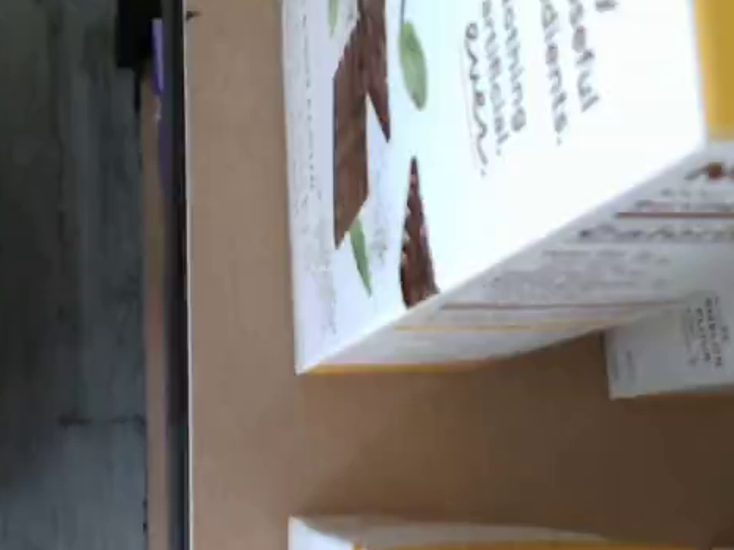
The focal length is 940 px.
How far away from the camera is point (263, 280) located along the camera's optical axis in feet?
0.88

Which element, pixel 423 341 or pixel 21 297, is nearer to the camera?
pixel 423 341

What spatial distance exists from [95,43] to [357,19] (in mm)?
920

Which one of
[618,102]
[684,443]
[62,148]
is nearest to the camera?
[618,102]

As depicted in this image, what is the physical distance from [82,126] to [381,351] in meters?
0.86

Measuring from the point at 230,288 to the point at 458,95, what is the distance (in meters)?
0.15

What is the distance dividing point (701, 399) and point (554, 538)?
134 mm

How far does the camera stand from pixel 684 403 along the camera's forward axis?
0.942 ft

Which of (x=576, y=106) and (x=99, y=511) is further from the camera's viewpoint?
(x=99, y=511)

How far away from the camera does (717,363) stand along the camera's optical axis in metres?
0.23

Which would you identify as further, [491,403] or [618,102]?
[491,403]

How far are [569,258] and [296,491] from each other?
159mm

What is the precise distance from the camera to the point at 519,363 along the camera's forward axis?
0.916 feet

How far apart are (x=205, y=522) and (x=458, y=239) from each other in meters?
0.15

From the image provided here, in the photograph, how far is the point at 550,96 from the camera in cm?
10.0

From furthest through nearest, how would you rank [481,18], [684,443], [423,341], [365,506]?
1. [684,443]
2. [365,506]
3. [423,341]
4. [481,18]

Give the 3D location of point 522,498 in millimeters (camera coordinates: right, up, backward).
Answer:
(44, -64, -270)

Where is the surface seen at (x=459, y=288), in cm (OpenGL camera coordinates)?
(1.3, -0.2, -13.6)

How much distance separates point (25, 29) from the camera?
1.01 m

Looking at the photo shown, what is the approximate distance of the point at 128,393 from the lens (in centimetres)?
95.7

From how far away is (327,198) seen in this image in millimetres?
208

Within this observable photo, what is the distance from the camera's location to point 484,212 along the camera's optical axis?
11.9 cm

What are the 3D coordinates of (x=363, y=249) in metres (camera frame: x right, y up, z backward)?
(-0.001, 0.005, -0.178)
